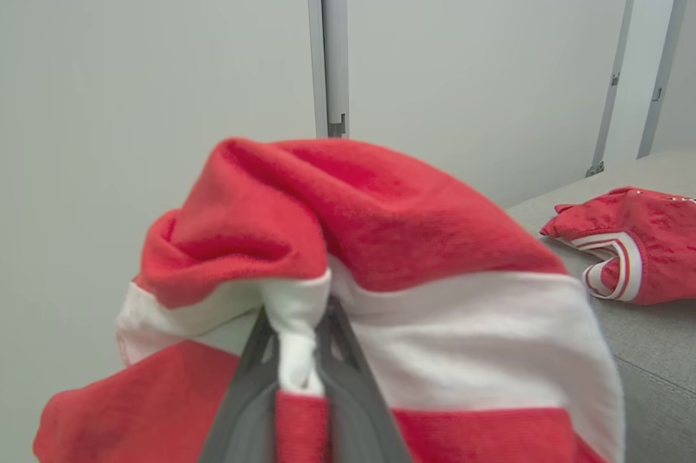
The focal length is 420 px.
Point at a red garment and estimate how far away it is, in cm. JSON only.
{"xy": [686, 248], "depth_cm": 36.9}
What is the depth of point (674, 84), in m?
1.168
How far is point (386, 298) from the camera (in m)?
0.090
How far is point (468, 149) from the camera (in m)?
0.999
